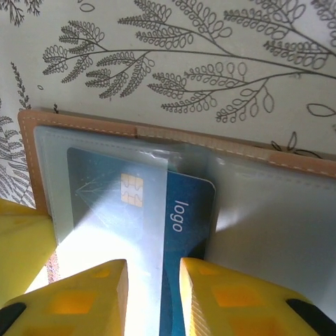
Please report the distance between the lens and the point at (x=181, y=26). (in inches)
The depth of the point at (x=181, y=26) is 3.1 inches.
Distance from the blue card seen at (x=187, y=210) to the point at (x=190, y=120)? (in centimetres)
The segment joining the point at (x=190, y=120) and the blue card seen at (x=187, y=210) has a length of 2.8 centimetres.
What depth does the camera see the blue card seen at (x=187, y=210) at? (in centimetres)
The blue card seen at (x=187, y=210) appears at a camera distance of 8.5 centimetres.
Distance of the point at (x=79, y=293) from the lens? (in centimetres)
The range from the camera to the point at (x=79, y=293) is 6.8 centimetres.
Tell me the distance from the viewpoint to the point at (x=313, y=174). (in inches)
The point at (x=313, y=174) has a depth from the camera of 2.8 inches.
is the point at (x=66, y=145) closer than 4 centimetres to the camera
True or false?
False
